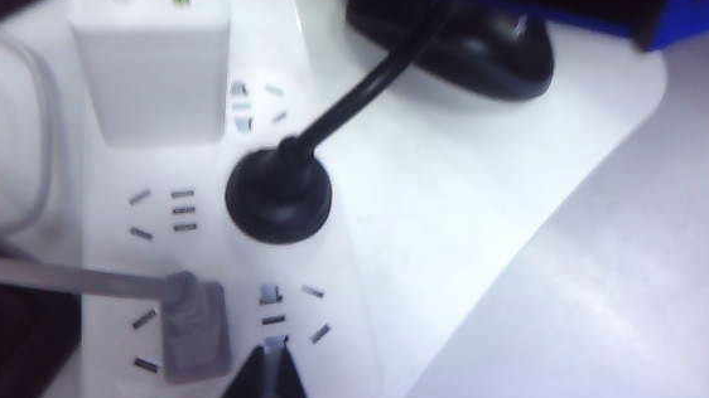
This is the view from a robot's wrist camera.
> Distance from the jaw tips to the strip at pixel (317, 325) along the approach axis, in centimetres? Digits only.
7.2
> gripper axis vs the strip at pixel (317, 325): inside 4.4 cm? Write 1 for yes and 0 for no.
0
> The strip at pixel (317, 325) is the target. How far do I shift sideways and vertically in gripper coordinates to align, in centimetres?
0.5 to the right / 7.4 down
